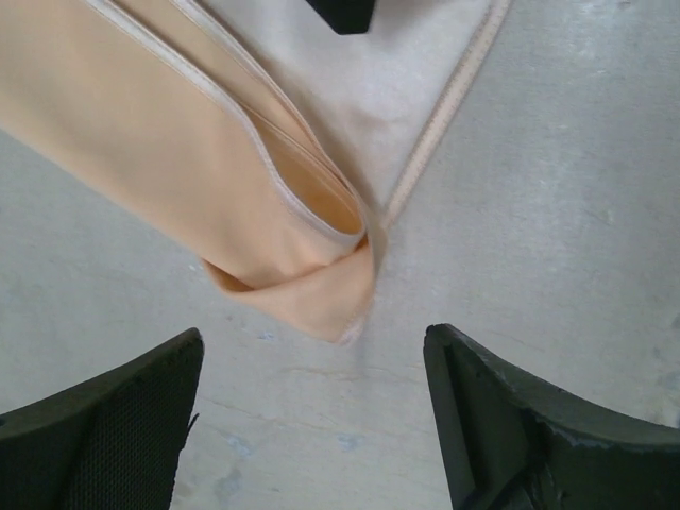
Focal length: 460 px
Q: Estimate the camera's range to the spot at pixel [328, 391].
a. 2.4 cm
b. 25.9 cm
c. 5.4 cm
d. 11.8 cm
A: b.
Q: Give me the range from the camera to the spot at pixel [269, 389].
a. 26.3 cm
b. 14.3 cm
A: a.
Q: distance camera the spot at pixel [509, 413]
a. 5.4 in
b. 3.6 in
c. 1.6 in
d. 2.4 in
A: b.
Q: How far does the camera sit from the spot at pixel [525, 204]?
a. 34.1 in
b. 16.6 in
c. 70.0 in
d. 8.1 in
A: d.
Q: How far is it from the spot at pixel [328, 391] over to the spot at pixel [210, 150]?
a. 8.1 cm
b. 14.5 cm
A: b.
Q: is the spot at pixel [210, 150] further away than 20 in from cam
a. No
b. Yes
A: a.
